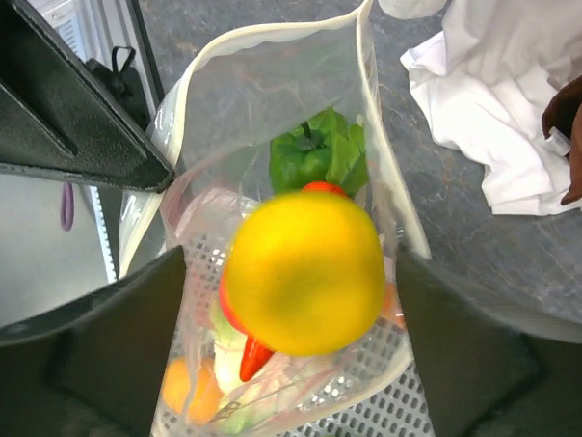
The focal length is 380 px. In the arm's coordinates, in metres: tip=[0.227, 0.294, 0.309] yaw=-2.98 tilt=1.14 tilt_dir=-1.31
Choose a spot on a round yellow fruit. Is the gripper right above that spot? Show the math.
Round yellow fruit: pixel (306, 270)
Going straight down, the gripper lands at: (290, 258)
Gap right in the picture ~ 0.006 m
Gap up in the picture ~ -0.004 m
Picture right, in the arm's axes = (cos(yaw), sin(yaw)) = (cos(-2.98), sin(-2.98)) = (-0.987, -0.161)
Picture up, in the arm's axes = (-sin(yaw), cos(yaw)) = (0.161, -0.987)
Move = gap right * picture right + gap up * picture up = 0.006 * (-0.987, -0.161) + (-0.004) * (0.161, -0.987) = (-0.007, 0.003) m
Goal = tip + move = (0.227, 0.294) + (-0.007, 0.003) = (0.220, 0.297) m
Length of the move = sqrt((-0.007)**2 + 0.003**2) = 0.008 m
Lined up (within 0.02 m)? 0.008 < 0.02, so yes
